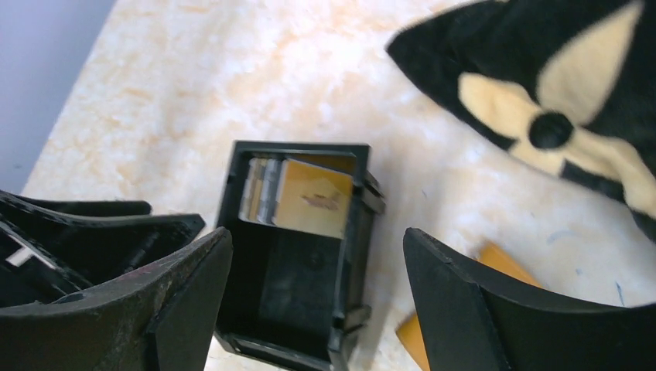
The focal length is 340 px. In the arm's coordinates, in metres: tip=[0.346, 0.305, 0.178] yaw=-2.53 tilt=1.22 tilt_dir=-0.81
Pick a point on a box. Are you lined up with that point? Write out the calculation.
Box: pixel (295, 313)
Where the gripper would land if lowered straight down: (389, 265)
Error right in the picture ≈ -0.089 m
Error up in the picture ≈ -0.040 m
Picture right, in the arm's axes = (cos(yaw), sin(yaw)) = (cos(-2.53), sin(-2.53)) = (-0.819, -0.574)
Picture up, in the arm's axes = (-sin(yaw), cos(yaw)) = (0.574, -0.819)
Move = error right × picture right + error up × picture up = -0.089 × (-0.819, -0.574) + (-0.040) × (0.574, -0.819) = (0.050, 0.084) m
Goal = tip + move = (0.346, 0.305) + (0.050, 0.084) = (0.396, 0.389) m
Length of the move = √(0.050² + 0.084²) = 0.098 m
Lined up (within 0.02 m)? 0.098 ≥ 0.02, so no
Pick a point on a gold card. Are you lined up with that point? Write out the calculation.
Gold card: pixel (315, 191)
Where the gripper would land if lowered straight down: (389, 265)
Error right in the picture ≈ -0.048 m
Error up in the picture ≈ 0.057 m
Picture right, in the arm's axes = (cos(yaw), sin(yaw)) = (cos(-2.53), sin(-2.53)) = (-0.819, -0.574)
Picture up, in the arm's axes = (-sin(yaw), cos(yaw)) = (0.574, -0.819)
Move = error right × picture right + error up × picture up = -0.048 × (-0.819, -0.574) + 0.057 × (0.574, -0.819) = (0.072, -0.019) m
Goal = tip + move = (0.346, 0.305) + (0.072, -0.019) = (0.418, 0.286) m
Length of the move = √(0.072² + (-0.019)²) = 0.074 m
Lined up (within 0.02 m)? 0.074 ≥ 0.02, so no
